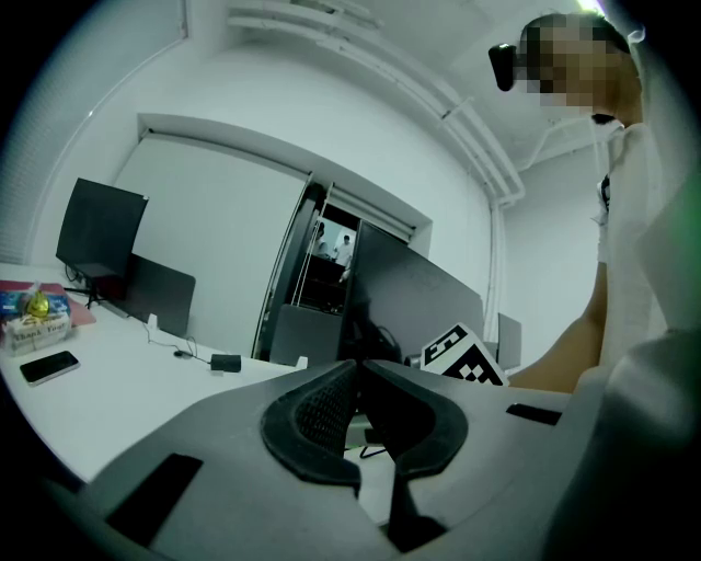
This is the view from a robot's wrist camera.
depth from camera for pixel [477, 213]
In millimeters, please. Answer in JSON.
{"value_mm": 1436}
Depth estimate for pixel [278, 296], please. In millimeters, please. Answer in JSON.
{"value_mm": 869}
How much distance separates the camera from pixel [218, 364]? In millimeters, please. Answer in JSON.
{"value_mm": 369}
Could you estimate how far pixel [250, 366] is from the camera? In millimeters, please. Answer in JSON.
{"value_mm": 480}
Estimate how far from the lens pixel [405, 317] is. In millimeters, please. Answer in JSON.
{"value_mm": 294}
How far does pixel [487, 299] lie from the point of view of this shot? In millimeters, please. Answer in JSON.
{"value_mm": 1457}
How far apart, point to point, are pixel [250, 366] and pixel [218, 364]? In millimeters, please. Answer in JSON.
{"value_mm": 128}
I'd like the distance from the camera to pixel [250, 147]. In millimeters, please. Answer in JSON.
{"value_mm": 704}
